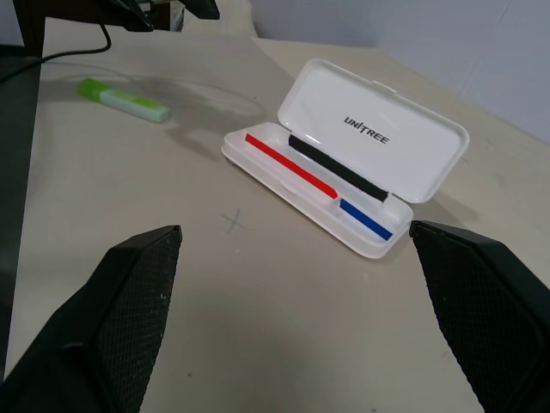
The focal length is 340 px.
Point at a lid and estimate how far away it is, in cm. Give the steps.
Position in the image: (396, 142)
Endpoints: (291, 88), (448, 171)
Apparent span = sqrt((448 - 291)^2 + (171 - 88)^2) = 178 px
True span: about 19.2 cm
Distance = focal length * true span / apparent span = 340 * 19.2 / 178 = 36.7 cm
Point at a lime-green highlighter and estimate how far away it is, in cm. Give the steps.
Position in the image: (92, 89)
Endpoints: (78, 84), (167, 116)
Apparent span = sqrt((167 - 78)^2 + (116 - 84)^2) = 95 px
True span: about 11.3 cm
Distance = focal length * true span / apparent span = 340 * 11.3 / 95 = 40.4 cm
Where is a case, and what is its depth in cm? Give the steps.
Position in the image: (371, 138)
Endpoints: (285, 99), (425, 201)
Apparent span = sqrt((425 - 285)^2 + (201 - 99)^2) = 173 px
True span: about 19.0 cm
Distance = focal length * true span / apparent span = 340 * 19.0 / 173 = 37.3 cm
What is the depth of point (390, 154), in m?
0.346
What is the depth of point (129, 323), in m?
0.066
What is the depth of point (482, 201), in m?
0.413
